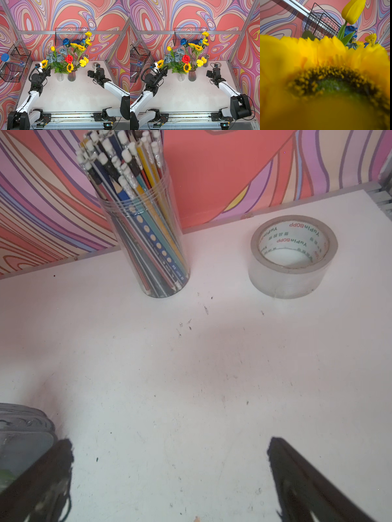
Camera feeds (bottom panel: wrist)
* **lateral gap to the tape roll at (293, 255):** 18 cm to the right.
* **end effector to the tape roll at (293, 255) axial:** 27 cm.
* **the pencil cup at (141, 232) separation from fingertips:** 22 cm.
